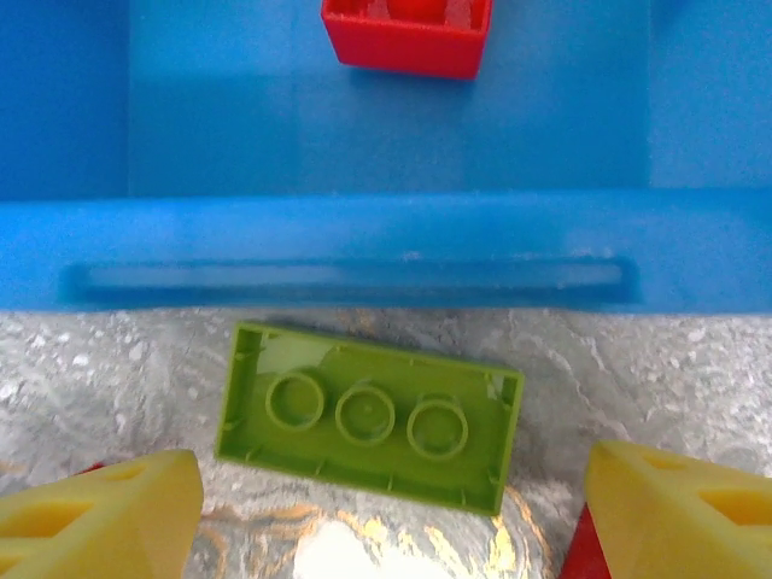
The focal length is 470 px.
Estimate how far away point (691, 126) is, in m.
0.09
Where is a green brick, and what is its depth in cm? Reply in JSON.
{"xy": [368, 416], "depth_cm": 10.7}
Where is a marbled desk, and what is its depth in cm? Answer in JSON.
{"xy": [676, 374], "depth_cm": 10.9}
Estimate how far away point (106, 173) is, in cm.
10.9
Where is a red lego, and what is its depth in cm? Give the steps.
Pixel: (407, 35)
Edge pixels: (329, 39), (486, 39)
Size in the image = 486 - 329 = 157 px
Physical size ≈ 3.2 cm
Depth = focal length × physical size / size in the image = 470 × 3.2 / 157 = 9.6 cm
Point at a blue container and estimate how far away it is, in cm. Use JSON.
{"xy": [362, 237], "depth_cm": 5.9}
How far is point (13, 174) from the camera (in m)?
0.08
